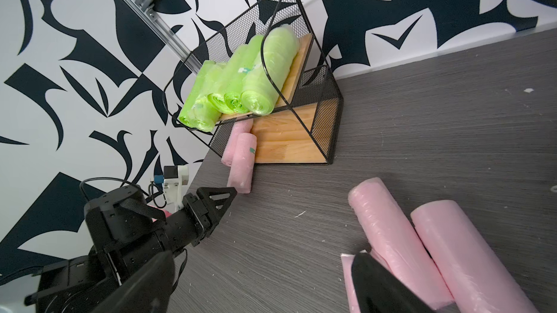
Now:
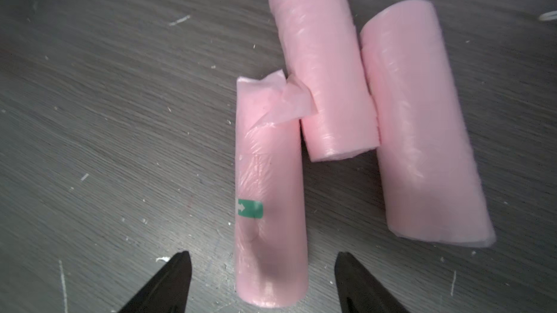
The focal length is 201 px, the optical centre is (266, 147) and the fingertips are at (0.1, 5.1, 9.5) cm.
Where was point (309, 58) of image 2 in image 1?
[381, 239]
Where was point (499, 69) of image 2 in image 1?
[550, 226]
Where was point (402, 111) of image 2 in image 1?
[458, 272]
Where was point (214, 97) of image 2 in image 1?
[326, 261]
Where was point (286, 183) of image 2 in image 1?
out of view
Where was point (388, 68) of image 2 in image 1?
[437, 240]
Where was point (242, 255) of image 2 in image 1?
out of view
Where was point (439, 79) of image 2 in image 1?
[474, 248]
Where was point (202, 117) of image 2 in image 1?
[321, 276]
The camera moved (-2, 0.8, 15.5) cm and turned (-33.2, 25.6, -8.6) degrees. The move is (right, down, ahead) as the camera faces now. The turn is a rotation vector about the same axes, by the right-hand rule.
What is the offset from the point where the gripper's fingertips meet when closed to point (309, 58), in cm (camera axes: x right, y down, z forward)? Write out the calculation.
In image 1: (381, 239)
Lens distortion: small, but non-square pixels can throw off triangulation
Depth ~ 13.3 cm
Right of the camera ~ 2.8 cm
Down from the camera ~ -5.5 cm
From the fingertips = (right, down, depth) - fingertips = (2.8, -5.5, 13.3) - (0.1, 5.1, 9.5) = (2.7, -10.6, 3.8) cm
Between the fingers? no
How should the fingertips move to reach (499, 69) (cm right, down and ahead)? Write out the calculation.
In image 1: (550, 226)
Lens distortion: small
Corrected for the turn = (550, 226) rotated by (33.2, -25.6, 8.6) degrees = (368, 120)
Disparity in x = 368 - 499 = -131 px
Pixels from centre = 368 - 266 = 102 px
Depth = (focal length * move right - pixels from centre * move ahead) / disparity = (201 * (-2) - 102 * 15.5) / (-131) = (-402 - 1581) / (-131) = -1983 / (-131) = 15.1 cm
Right of the camera ~ 17.6 cm
Down from the camera ~ -5.5 cm
From the fingertips = (right, down, depth) - fingertips = (17.6, -5.5, 15.1) - (0.1, 5.1, 9.5) = (17.5, -10.6, 5.6) cm
Between the fingers? no
